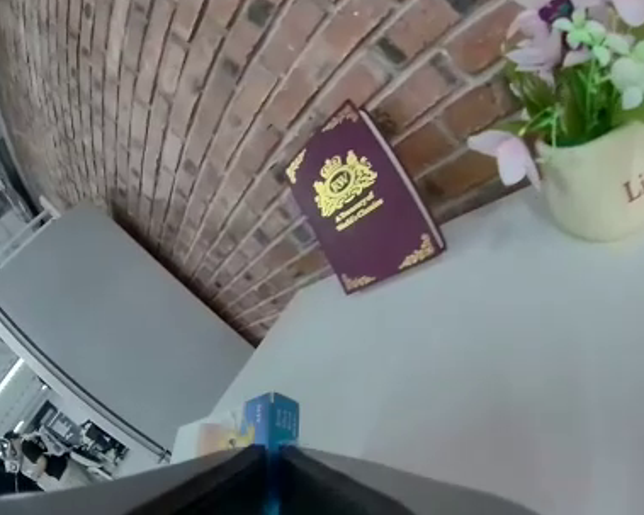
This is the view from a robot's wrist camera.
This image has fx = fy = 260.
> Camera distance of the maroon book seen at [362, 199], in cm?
34.1 cm
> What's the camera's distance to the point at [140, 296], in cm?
70.9 cm
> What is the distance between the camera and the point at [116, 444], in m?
2.995 m
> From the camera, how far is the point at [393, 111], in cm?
33.9 cm
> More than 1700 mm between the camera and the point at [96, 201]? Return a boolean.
false
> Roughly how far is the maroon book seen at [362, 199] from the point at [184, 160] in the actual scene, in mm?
445 mm
